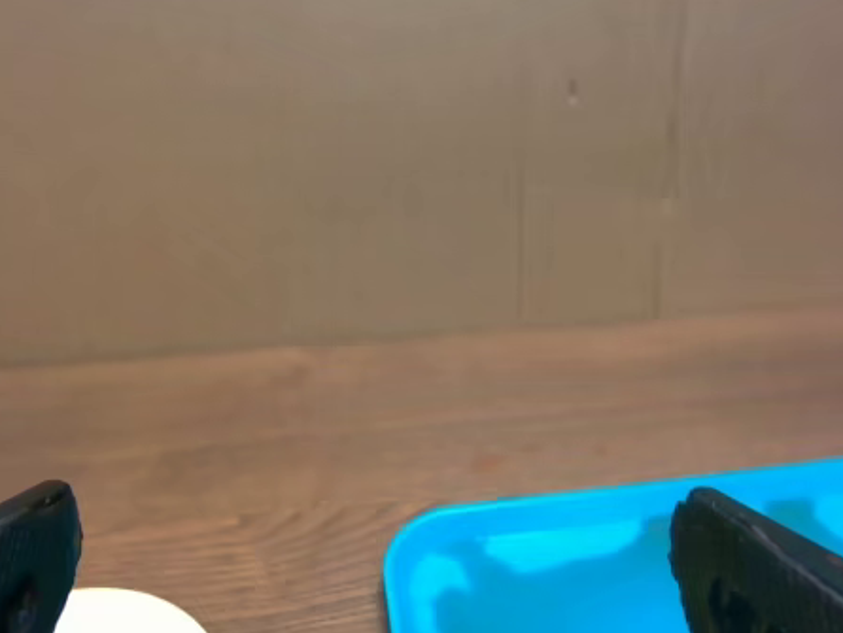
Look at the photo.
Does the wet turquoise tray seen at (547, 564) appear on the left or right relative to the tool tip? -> Pretty sure it's right.
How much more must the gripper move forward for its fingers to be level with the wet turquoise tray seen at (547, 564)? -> The wet turquoise tray seen at (547, 564) is 175 mm ahead.
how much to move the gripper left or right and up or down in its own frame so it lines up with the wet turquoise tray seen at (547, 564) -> In the end effector's frame, pointing the fingers straight at the wet turquoise tray seen at (547, 564) calls for a shift of 95 mm to the right and 216 mm down.
